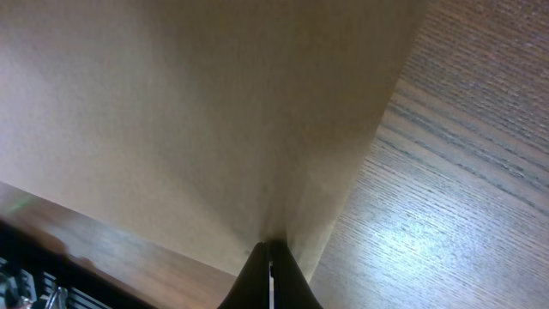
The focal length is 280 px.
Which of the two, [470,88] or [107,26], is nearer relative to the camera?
[470,88]

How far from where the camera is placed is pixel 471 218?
0.576 feet

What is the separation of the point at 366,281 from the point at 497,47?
0.182 m

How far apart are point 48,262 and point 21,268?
2.7 centimetres

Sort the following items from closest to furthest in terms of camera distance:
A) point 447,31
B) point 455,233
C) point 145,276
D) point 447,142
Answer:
1. point 447,31
2. point 447,142
3. point 455,233
4. point 145,276

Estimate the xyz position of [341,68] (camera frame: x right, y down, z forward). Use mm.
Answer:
(38, -47, 153)

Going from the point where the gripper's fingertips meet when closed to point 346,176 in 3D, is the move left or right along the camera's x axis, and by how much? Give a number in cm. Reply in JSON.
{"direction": "right", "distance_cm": 4.9}

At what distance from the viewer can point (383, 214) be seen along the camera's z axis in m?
0.192

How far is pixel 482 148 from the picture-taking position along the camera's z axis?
0.157 m

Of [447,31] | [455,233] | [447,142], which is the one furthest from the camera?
[455,233]

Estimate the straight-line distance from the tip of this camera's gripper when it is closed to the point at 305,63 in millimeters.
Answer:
106

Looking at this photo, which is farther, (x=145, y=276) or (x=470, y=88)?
(x=145, y=276)

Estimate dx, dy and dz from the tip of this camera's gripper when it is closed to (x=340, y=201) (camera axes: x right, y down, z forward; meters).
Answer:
(0.048, -0.001, 0.100)

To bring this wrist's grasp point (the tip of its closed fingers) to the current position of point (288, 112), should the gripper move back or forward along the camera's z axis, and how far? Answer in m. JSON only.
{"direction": "forward", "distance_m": 0.073}

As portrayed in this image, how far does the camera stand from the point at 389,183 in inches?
7.14

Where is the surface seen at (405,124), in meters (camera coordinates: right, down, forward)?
(0.078, -0.017, 0.163)

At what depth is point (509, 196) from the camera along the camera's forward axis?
0.163 meters

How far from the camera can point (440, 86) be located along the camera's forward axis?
14.9 centimetres

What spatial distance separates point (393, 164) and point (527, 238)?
94mm

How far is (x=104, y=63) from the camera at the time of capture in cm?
18.4

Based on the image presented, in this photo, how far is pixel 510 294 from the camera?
0.192 meters

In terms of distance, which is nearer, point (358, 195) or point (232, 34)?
point (232, 34)

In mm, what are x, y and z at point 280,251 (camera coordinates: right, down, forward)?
(3, 30, 84)

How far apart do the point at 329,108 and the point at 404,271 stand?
0.140m

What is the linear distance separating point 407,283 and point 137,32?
0.852 feet

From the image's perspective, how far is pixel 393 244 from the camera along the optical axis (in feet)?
0.658

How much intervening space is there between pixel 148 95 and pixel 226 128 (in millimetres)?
58
